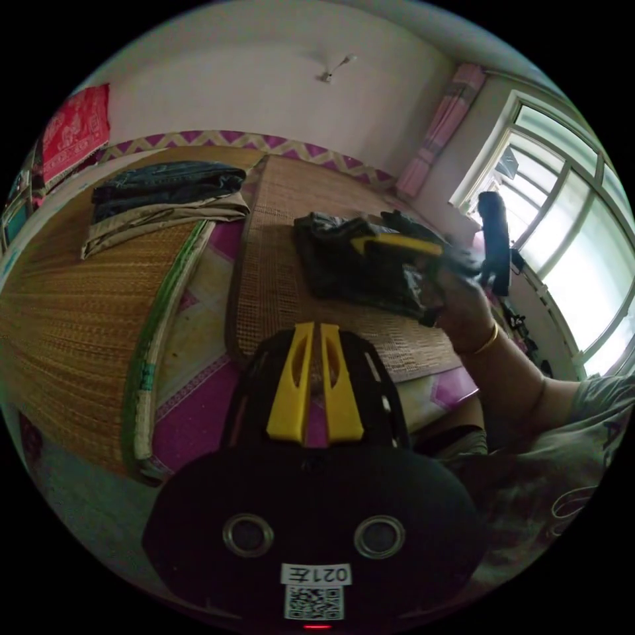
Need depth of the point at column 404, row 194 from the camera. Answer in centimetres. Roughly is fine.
About 189 centimetres
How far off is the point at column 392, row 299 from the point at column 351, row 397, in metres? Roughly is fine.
About 0.41 metres
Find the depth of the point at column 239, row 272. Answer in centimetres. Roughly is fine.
About 34 centimetres
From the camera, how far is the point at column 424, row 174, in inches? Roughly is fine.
About 62 inches
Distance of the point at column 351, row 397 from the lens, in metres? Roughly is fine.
About 0.08 metres
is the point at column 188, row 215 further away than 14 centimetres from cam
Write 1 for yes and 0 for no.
1
